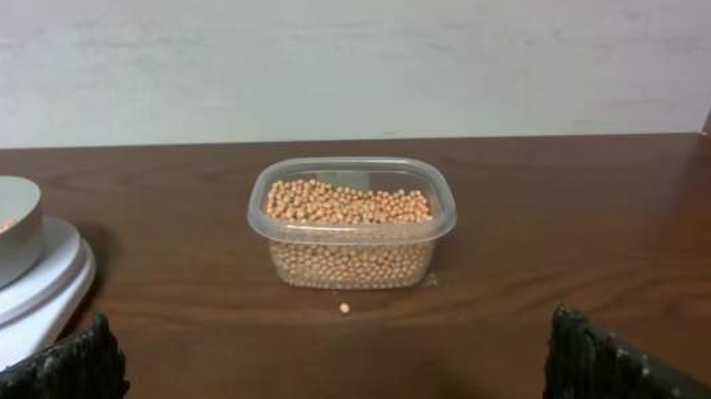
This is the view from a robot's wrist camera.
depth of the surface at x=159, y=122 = 58.1 centimeters.
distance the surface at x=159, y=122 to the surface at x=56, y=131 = 14.7 centimeters.
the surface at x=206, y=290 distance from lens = 34.6 centimeters.
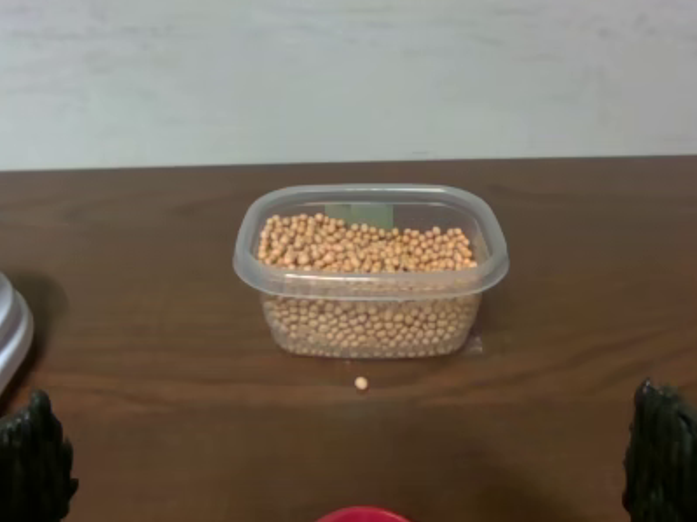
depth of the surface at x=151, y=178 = 58.8 centimeters.
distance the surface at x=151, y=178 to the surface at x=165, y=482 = 38.3 centimeters.
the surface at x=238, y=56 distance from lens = 55.4 centimeters.
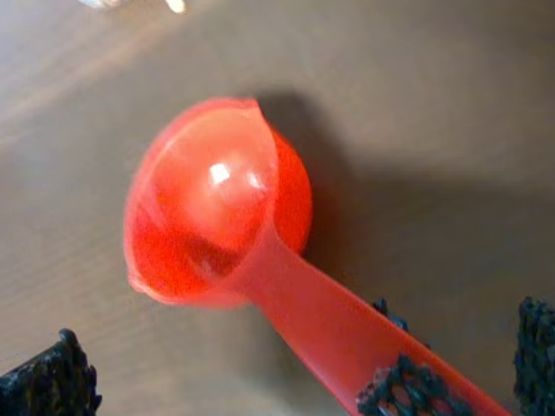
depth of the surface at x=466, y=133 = 13.5 centimeters.
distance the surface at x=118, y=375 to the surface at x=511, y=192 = 15.8 centimeters.
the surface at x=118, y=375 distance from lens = 17.2 centimeters.
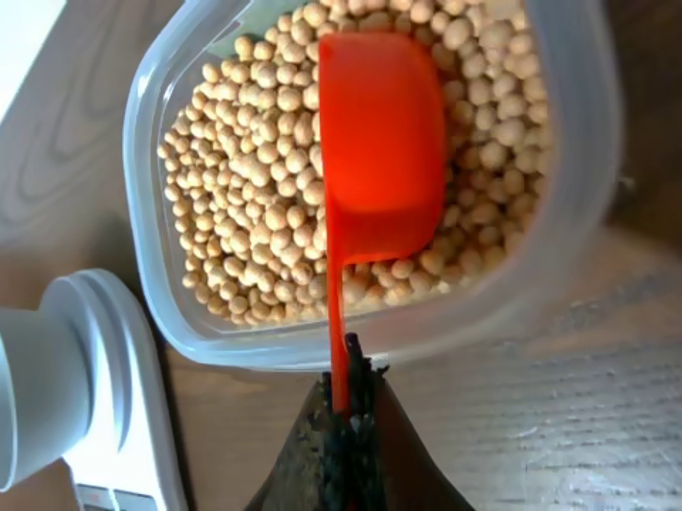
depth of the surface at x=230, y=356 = 14.7 centimeters.
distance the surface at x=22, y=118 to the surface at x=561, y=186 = 58.0 centimeters.
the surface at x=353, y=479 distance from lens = 6.3 centimeters.
